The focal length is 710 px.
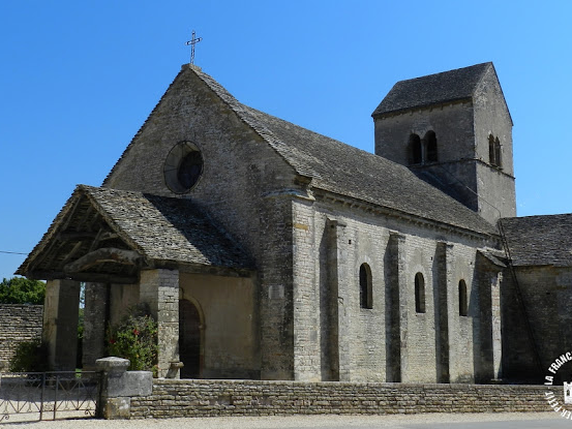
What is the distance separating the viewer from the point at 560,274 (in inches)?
1133

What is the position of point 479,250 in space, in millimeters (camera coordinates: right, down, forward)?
(7927, 1484, 28836)

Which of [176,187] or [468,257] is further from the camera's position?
[468,257]

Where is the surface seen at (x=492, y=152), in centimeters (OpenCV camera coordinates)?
(1076, -323, 3660)

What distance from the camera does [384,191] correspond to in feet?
80.4

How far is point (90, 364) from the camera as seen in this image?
74.5 ft

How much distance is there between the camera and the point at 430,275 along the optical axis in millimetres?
25210

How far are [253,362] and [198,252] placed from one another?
348cm

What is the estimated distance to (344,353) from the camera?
2001 cm

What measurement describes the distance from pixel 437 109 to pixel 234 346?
804 inches

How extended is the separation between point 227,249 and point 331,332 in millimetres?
3786

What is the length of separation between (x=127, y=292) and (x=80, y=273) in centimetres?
245

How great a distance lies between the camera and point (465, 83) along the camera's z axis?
3559cm

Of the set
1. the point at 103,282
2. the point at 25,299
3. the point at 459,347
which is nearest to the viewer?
the point at 103,282

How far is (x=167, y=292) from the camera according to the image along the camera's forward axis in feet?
55.9

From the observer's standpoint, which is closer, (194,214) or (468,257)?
(194,214)

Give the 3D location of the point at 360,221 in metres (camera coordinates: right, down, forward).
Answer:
(2.32, 0.23, 21.96)

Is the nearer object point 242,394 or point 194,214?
point 242,394

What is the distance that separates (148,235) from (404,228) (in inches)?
388

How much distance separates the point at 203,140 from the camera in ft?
71.0

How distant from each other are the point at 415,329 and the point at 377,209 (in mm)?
4640

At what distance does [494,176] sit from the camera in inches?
1410

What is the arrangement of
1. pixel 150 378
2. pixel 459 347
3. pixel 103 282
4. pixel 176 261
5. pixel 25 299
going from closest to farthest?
pixel 150 378, pixel 176 261, pixel 103 282, pixel 459 347, pixel 25 299
